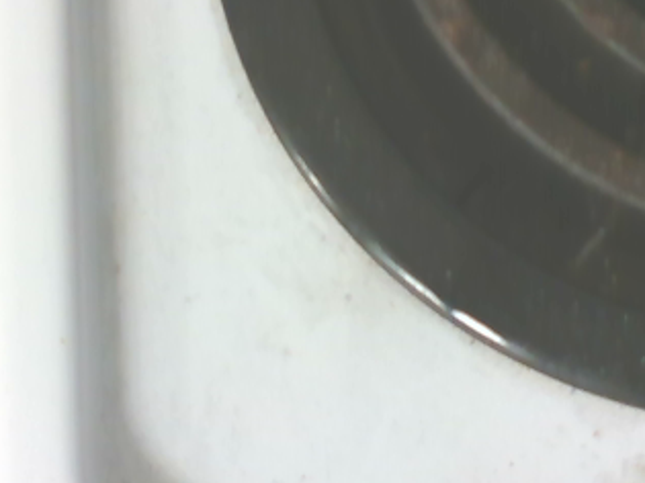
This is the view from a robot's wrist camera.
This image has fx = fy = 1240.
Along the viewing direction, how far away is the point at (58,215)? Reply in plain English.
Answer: The point at (58,215) is at a depth of 0.203 m.
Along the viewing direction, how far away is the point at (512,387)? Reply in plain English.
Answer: The point at (512,387) is at a depth of 0.207 m.
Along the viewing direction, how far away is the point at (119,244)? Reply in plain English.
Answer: The point at (119,244) is at a depth of 0.206 m.
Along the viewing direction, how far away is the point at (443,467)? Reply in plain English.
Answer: The point at (443,467) is at a depth of 0.206 m.
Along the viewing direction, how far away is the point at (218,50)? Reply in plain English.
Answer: The point at (218,50) is at a depth of 0.210 m.
